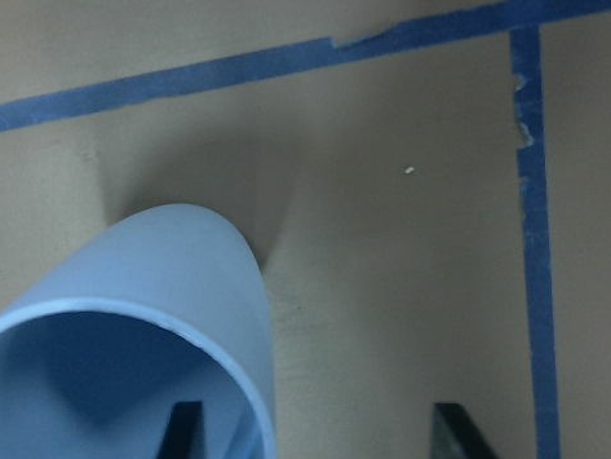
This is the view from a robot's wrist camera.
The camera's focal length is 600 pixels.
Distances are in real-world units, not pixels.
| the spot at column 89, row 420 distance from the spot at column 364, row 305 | 111 millimeters |
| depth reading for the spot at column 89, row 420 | 183 millimeters |
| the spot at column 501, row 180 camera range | 223 millimeters |
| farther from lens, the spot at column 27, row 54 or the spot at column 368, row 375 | the spot at column 368, row 375 |
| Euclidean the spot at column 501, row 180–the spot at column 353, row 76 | 67 millimeters |
